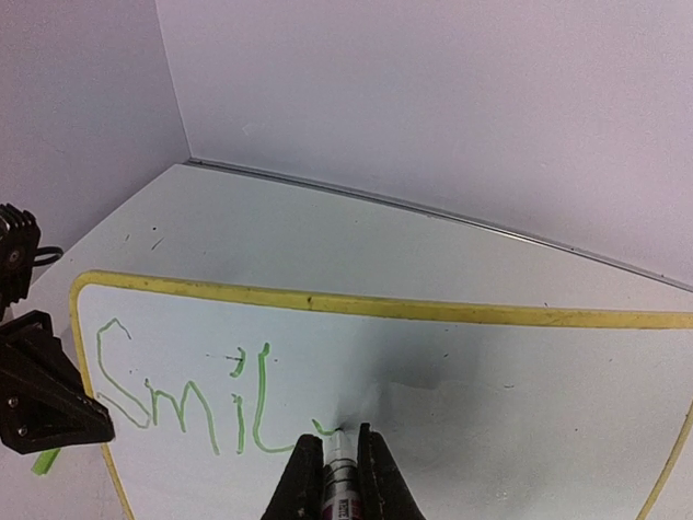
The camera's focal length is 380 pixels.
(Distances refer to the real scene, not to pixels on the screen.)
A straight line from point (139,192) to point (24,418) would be 51.0 centimeters long.
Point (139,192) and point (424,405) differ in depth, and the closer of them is point (424,405).
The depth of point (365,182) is 55.7 centimeters.
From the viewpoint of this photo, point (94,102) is 45.8 centimeters away.
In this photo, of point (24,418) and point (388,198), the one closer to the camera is point (24,418).
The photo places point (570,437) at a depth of 12.6 centimeters.
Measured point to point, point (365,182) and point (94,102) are 44.6 centimeters apart.
